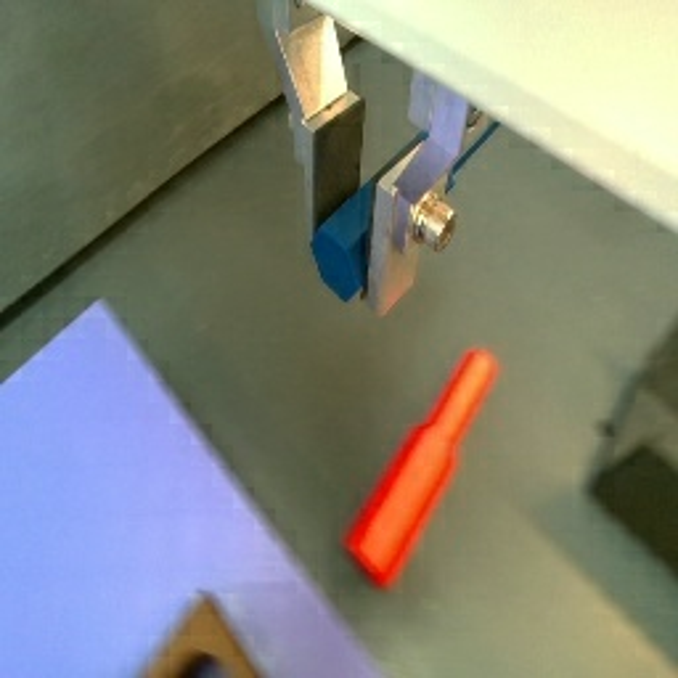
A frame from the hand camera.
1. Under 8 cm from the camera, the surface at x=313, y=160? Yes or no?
No
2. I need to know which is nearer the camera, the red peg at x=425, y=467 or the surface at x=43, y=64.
The red peg at x=425, y=467
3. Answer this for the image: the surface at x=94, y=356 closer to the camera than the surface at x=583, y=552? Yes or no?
Yes
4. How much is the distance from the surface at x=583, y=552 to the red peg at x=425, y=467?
About 8.2 cm
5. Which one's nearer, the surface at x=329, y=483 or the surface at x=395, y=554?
The surface at x=395, y=554
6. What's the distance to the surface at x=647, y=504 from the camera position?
About 17.6 cm
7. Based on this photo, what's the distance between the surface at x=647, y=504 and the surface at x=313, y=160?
About 17.6 cm
